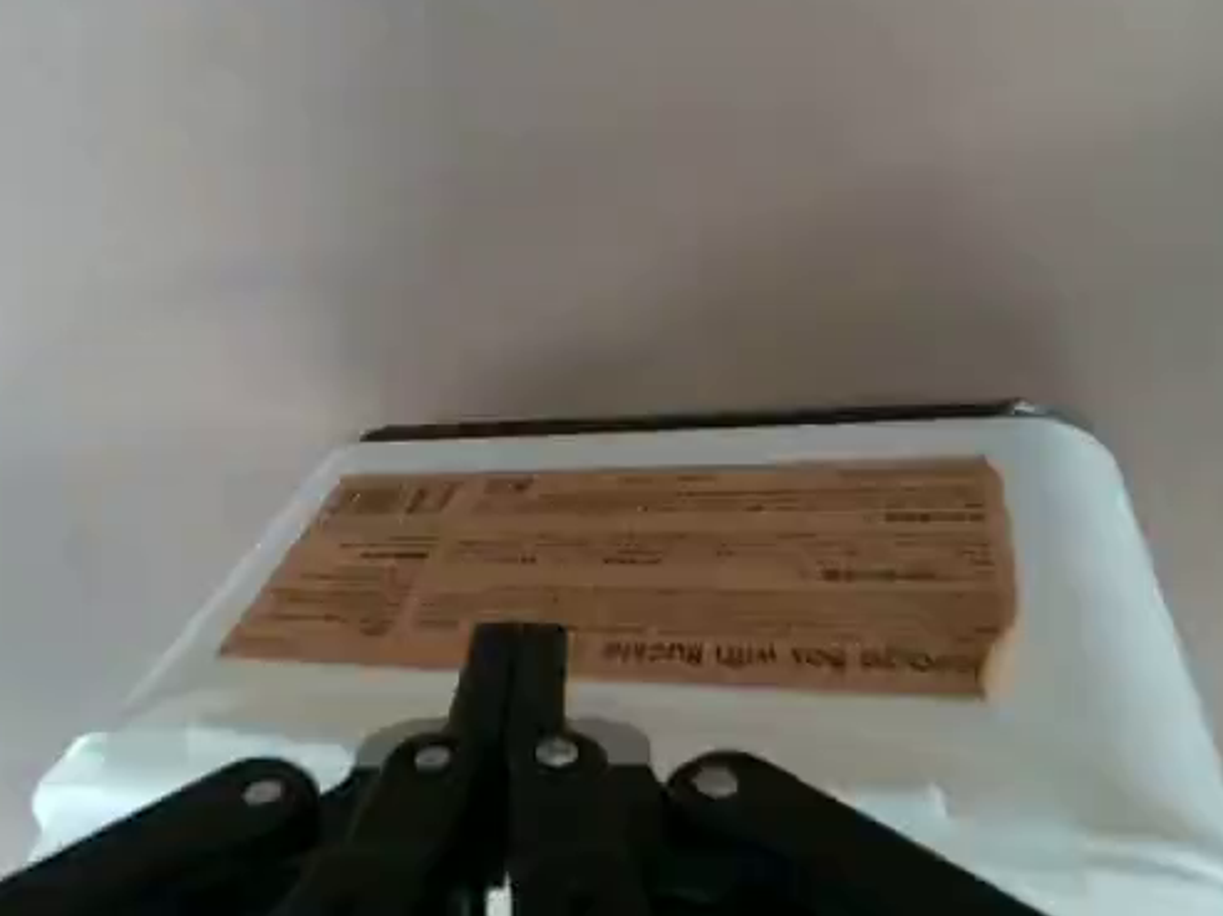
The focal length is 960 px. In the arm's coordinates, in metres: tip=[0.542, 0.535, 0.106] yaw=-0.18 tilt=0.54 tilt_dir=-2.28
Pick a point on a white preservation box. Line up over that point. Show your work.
White preservation box: at (1070, 785)
Going straight down, the gripper lands at: (655, 357)
Gap right in the image: about 0.078 m
Gap up in the image: about 0.010 m, ignoring height (the point only appears below the landing spot because of the viewpoint)
Image right, in the arm's axes = (cos(yaw), sin(yaw)) = (cos(-0.18), sin(-0.18)) = (0.984, -0.179)
Image up, in the arm's axes = (-sin(yaw), cos(yaw)) = (0.179, 0.984)
Move = gap right * image right + gap up * image up = 0.078 * (0.984, -0.179) + 0.010 * (0.179, 0.984) = (0.079, -0.004) m
Goal = tip + move = (0.542, 0.535) + (0.079, -0.004) = (0.621, 0.531) m
Length of the move = sqrt(0.079^2 + (-0.004)^2) = 0.079 m
Lined up before the move (within 0.02 m)? 0.079 >= 0.02, so no
